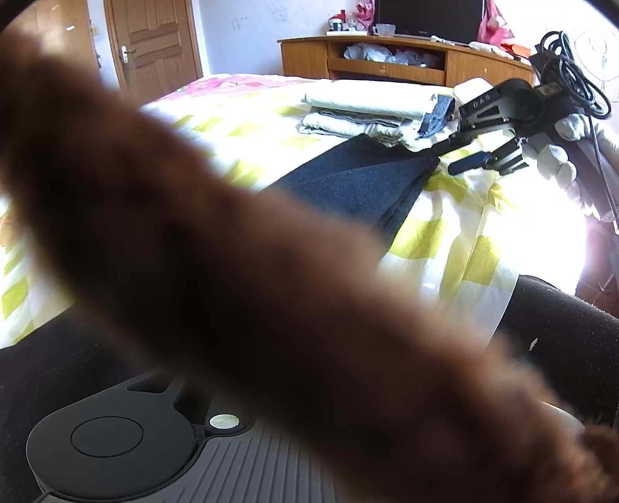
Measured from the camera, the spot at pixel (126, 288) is 2.9 in away.
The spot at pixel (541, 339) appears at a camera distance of 4.9 in.
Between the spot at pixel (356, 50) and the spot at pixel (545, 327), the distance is 58.5 in.
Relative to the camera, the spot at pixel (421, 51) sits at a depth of 38.5 in.
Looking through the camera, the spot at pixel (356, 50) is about 44.2 in away.
